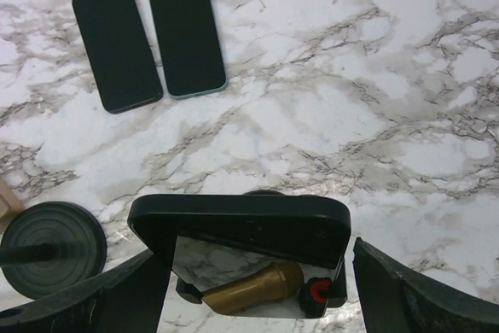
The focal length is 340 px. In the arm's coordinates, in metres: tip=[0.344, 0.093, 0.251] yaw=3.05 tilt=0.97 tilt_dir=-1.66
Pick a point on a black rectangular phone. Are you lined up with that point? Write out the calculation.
Black rectangular phone: at (239, 224)
Going straight down, the gripper lands at: (261, 251)
Error right in the image ≈ -0.005 m
Error up in the image ≈ 0.010 m
Image right, in the arm's axes = (cos(yaw), sin(yaw)) = (cos(3.05), sin(3.05)) = (-0.996, 0.091)
Image up, in the arm's axes = (-sin(yaw), cos(yaw)) = (-0.091, -0.996)
Move = error right × image right + error up × image up = -0.005 × (-0.996, 0.091) + 0.010 × (-0.091, -0.996) = (0.004, -0.010) m
Goal = tip + move = (0.344, 0.093) + (0.004, -0.010) = (0.348, 0.083) m
Length of the move = √(0.004² + (-0.010)²) = 0.011 m
Lined up (within 0.02 m)? 0.011 < 0.02, so yes
